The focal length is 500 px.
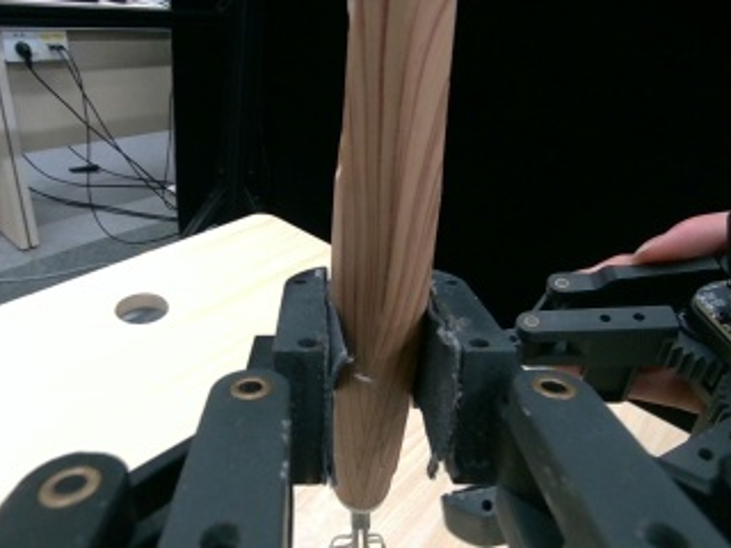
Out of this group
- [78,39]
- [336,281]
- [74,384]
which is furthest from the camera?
[78,39]

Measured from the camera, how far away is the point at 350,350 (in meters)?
0.092

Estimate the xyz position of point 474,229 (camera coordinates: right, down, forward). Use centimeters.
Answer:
(23.1, -9.6, 108.7)

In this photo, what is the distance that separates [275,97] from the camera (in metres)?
1.358

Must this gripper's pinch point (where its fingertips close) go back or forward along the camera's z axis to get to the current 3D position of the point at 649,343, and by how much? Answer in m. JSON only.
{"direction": "forward", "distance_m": 0.060}

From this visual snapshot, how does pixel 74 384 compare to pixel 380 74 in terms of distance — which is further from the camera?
pixel 74 384

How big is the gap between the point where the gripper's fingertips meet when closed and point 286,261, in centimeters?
49.3

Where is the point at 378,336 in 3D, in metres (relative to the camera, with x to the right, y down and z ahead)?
(0.002, 0.011, 0.089)

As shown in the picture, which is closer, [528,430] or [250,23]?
[528,430]

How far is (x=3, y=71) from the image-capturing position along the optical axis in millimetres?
1309

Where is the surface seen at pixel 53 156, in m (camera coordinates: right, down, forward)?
(-1.455, -0.550, 2.207)

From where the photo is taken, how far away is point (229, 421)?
0.062m

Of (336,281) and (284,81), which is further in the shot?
(284,81)

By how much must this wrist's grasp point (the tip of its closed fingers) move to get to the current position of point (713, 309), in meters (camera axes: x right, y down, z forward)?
(0.108, 0.004, 0.049)

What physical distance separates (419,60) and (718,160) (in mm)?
925

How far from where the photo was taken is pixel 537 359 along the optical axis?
183mm

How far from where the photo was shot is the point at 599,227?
93.4 cm

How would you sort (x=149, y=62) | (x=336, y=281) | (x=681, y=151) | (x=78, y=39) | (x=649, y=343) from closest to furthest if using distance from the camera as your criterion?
(x=336, y=281)
(x=649, y=343)
(x=681, y=151)
(x=78, y=39)
(x=149, y=62)

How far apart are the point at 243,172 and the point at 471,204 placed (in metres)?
0.747

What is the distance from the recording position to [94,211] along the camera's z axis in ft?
6.065

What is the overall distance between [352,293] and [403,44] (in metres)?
0.040

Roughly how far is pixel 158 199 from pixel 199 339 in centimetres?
180.9

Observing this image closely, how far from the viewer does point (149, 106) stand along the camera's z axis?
1752mm

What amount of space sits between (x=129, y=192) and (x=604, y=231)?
6.097ft

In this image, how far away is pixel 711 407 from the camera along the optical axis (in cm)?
15.9

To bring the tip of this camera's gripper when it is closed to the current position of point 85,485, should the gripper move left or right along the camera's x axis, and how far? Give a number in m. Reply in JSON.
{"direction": "left", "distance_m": 0.033}

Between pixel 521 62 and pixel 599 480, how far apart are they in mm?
987
